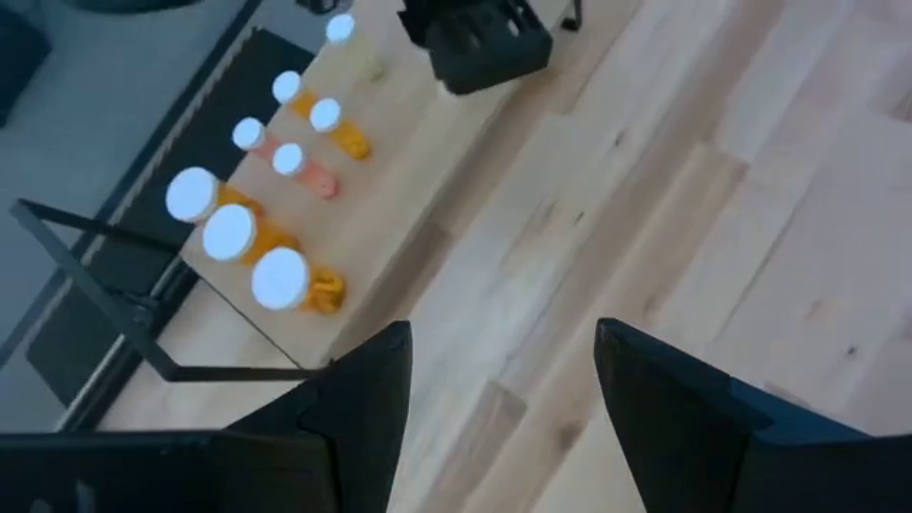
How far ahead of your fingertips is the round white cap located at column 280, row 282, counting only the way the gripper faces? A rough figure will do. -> 8 inches or so.
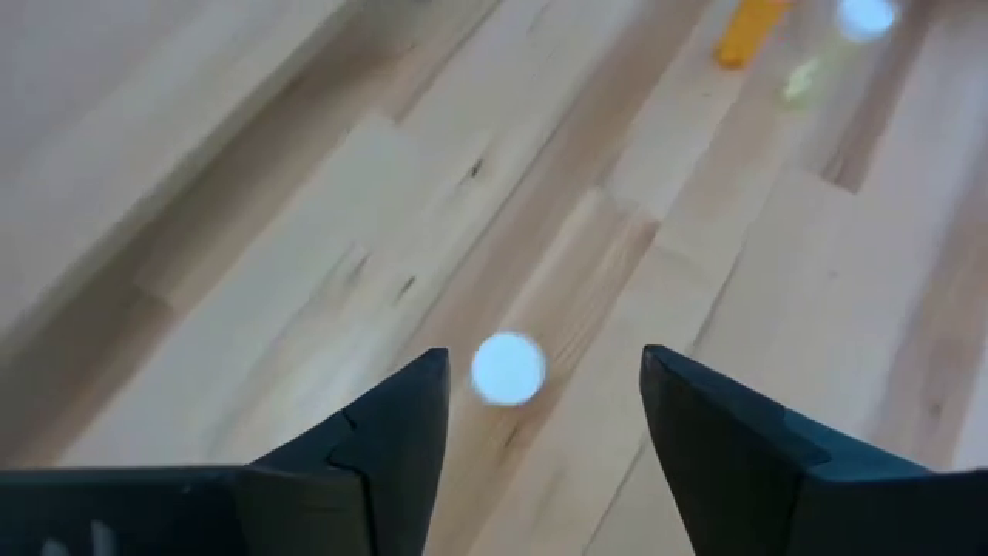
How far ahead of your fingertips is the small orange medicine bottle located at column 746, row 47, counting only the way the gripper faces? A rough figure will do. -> 9 inches or so.
